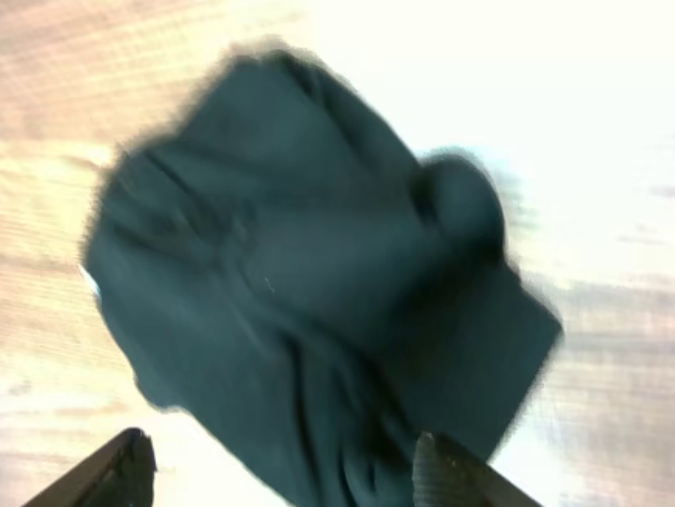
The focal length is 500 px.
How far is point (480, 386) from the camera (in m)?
0.232
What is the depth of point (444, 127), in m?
0.232
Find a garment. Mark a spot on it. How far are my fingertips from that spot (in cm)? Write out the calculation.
Where the fingertips would meet: pixel (281, 457), depth ≈ 9.5 cm
Garment: pixel (322, 316), depth ≈ 25.2 cm
Forward = object depth − fingertip depth = 25.2 − 9.5 = 15.7 cm
Right of the fingertips ≈ 2.1 cm
Down from the fingertips ≈ -1.3 cm
Distance = √(forward² + right² + down²) = √(15.7² + 2.1² + (-1.3)²) = 15.9 cm
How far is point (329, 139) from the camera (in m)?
0.245
